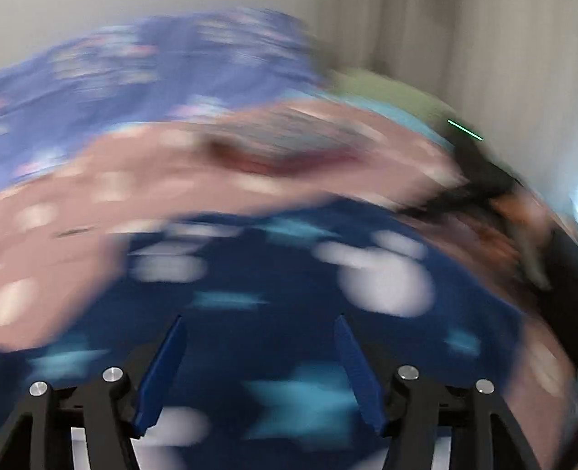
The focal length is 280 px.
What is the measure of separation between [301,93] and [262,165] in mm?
844

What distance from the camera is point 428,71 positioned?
1.018 metres

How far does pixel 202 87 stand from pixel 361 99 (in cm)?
68.1

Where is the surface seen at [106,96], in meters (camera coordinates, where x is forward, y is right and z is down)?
(0.728, -0.605, -0.484)

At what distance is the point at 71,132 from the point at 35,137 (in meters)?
0.143

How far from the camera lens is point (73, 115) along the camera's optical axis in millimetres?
673

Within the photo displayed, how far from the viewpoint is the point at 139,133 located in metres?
0.596

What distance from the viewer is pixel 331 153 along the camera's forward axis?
0.452 meters

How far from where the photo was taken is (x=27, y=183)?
0.479 m

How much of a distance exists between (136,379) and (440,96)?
1398 mm

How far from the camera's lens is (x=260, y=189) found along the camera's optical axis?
1.304 ft

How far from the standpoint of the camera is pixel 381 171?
1.614 ft

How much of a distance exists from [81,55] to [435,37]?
1418 mm

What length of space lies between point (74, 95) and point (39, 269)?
30.24 inches

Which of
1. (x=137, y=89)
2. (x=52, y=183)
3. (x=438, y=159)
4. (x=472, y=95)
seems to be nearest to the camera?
(x=52, y=183)

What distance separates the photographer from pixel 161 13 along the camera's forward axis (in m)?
0.807

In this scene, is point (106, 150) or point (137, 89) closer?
point (106, 150)

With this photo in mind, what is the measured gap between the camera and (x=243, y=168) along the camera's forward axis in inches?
17.95

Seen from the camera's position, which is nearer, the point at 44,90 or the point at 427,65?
the point at 44,90

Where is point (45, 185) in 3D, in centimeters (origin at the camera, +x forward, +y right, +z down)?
(49.3, -59.2, -13.1)

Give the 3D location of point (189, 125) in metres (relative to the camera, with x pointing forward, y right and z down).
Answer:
(0.641, -0.246, -0.279)

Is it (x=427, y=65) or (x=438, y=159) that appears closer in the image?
(x=438, y=159)

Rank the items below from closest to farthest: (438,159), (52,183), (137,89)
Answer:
(52,183)
(438,159)
(137,89)
